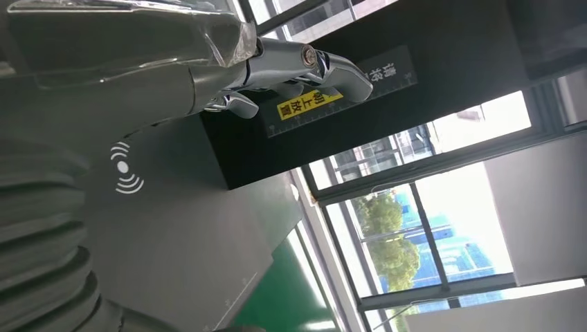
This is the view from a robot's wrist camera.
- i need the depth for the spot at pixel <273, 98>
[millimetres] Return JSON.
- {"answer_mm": 385}
